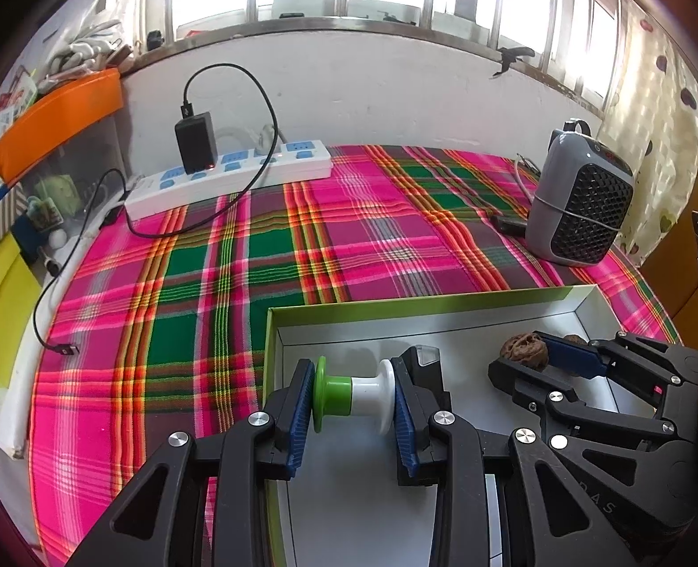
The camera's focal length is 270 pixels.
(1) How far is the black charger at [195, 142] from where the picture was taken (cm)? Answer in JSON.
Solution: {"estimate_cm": 23.6}
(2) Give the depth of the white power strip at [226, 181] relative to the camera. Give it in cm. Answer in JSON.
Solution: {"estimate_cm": 26.2}
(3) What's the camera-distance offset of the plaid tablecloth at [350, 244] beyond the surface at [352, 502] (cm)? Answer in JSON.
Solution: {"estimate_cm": 12.1}
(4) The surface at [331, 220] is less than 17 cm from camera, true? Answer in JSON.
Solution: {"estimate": false}
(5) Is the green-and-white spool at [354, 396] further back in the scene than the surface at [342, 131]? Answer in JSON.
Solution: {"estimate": false}
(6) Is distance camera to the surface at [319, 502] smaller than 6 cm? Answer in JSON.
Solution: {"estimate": false}
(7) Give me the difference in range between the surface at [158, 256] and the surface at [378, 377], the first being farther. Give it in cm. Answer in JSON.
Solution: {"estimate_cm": 9.8}
